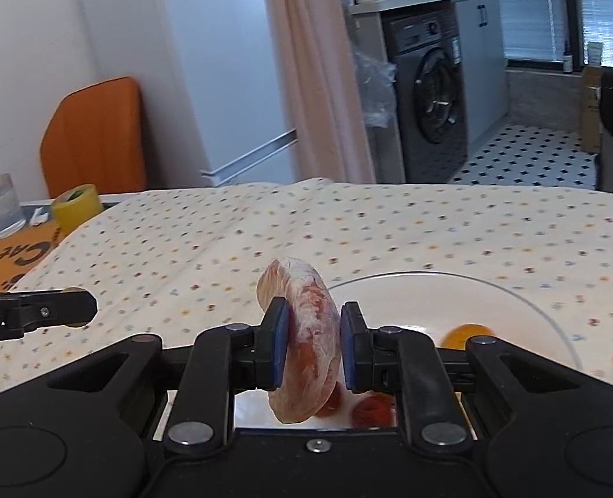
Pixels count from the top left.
The spot at 520,34 sits deeper in the scene than the spot at 62,8, by 110.2 centimeters.
The spot at 468,41 sits deeper in the scene than the spot at 439,211, by 143.3 centimeters.
The spot at 319,235 sits deeper in the scene than the spot at 112,391, by 36.9 centimeters.
From the lens, the spot at 410,113 is about 162.7 centimeters away.
Measured in 3D, the distance from the spot at 520,34 to the spot at 410,113 is 131.0 centimeters.
Measured in 3D, the distance from the spot at 468,41 to the spot at 319,235 is 191.9 centimeters.
The 3D distance between the spot at 62,8 and the spot at 439,211 comes to 136.2 centimeters.
